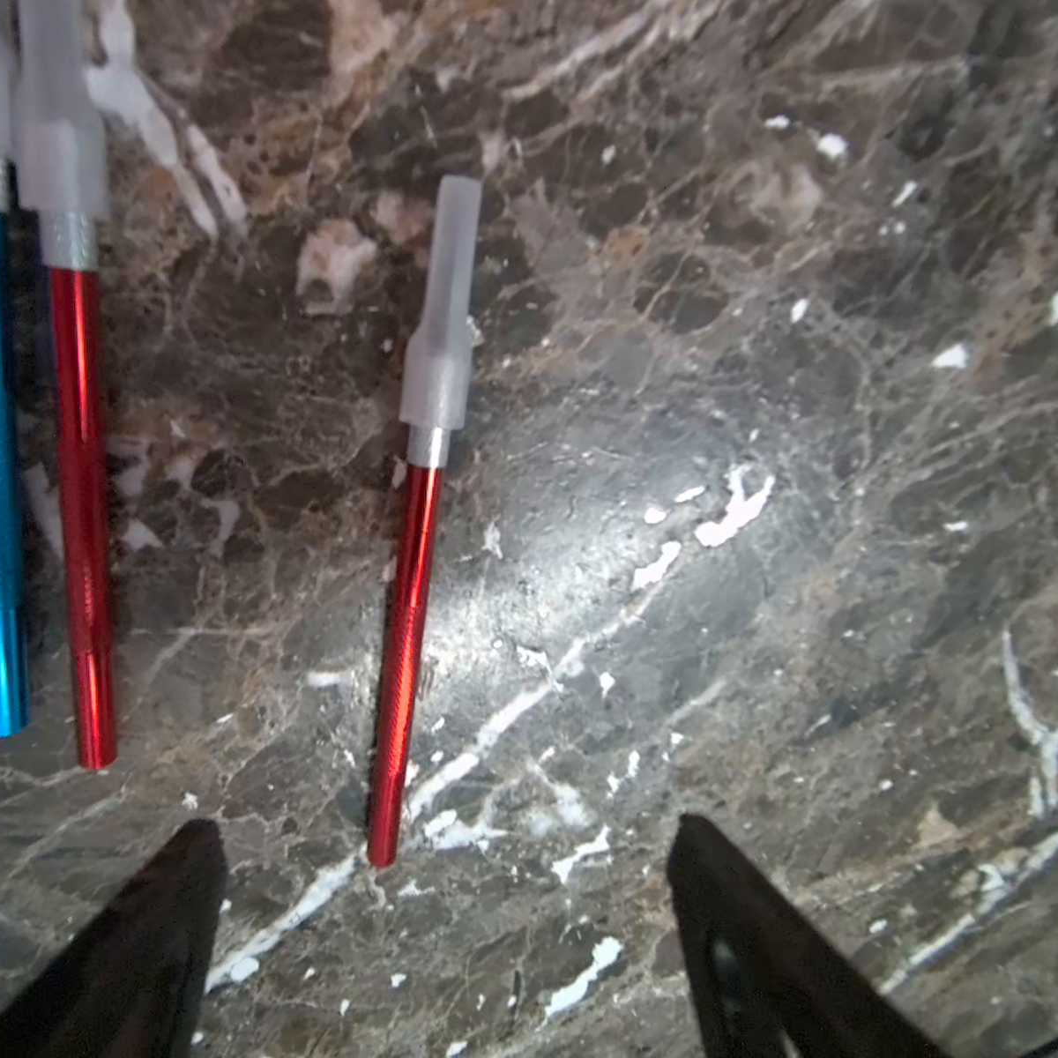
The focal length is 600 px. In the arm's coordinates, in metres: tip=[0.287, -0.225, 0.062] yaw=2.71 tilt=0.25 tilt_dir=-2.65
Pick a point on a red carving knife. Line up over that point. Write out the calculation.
Red carving knife: pixel (406, 642)
Where the gripper would land: (416, 703)
Offset right in the image ≈ -0.001 m
Offset up in the image ≈ 0.015 m
Image right, in the arm's axes = (cos(yaw), sin(yaw)) = (cos(2.71), sin(2.71)) = (-0.908, 0.418)
Image up, in the arm's axes = (-sin(yaw), cos(yaw)) = (-0.418, -0.908)
Move = offset right × image right + offset up × image up = -0.001 × (-0.908, 0.418) + 0.015 × (-0.418, -0.908) = (-0.005, -0.014) m
Target = tip + move = (0.287, -0.225) + (-0.005, -0.014) = (0.282, -0.239) m
Length of the move = √((-0.005)² + (-0.014)²) = 0.015 m
Lined up already (within 0.02 m)? 0.015 < 0.02, so yes
